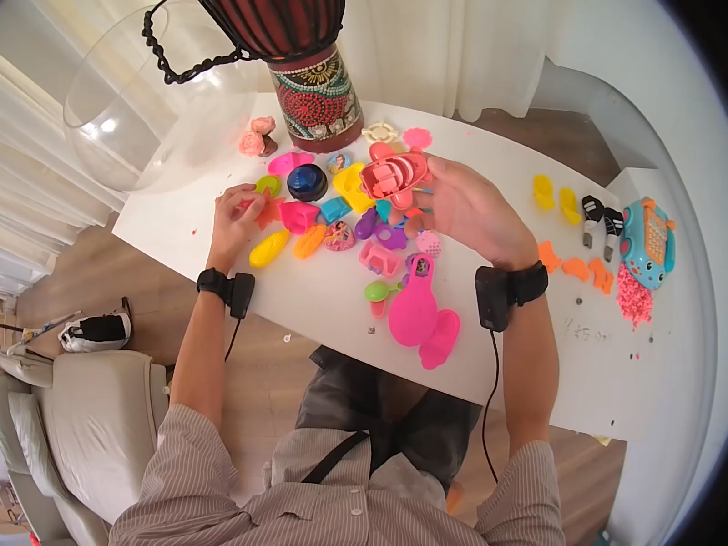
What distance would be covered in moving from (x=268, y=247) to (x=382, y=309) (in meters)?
0.197

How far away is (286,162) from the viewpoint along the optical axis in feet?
1.550

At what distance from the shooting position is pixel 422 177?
0.225 meters

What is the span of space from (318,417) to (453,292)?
1.135 feet

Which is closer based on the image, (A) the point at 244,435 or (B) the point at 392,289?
(B) the point at 392,289

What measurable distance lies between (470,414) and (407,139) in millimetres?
528

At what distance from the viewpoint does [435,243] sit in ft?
1.370

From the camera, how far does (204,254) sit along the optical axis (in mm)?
456

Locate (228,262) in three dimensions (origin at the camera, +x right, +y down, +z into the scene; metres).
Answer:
(-0.214, -0.017, 0.408)

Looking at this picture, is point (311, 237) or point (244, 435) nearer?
point (311, 237)

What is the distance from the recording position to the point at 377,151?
227 millimetres

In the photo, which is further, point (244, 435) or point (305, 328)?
point (244, 435)

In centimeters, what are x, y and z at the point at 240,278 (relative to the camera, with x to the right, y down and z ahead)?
(-18.9, 0.9, 40.4)

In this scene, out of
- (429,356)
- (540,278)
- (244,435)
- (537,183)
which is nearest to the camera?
(540,278)

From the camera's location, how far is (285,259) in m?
0.426

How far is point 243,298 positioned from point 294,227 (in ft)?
0.466

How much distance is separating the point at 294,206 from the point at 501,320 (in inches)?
14.17

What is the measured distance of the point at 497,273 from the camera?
255 mm

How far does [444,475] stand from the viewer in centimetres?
39.3

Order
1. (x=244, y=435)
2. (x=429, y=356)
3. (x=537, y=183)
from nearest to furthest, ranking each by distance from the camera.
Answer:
(x=429, y=356) < (x=537, y=183) < (x=244, y=435)

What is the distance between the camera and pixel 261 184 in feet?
1.527

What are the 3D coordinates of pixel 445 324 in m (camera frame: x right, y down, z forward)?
(0.116, 0.072, 0.381)

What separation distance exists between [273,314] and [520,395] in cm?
36.3
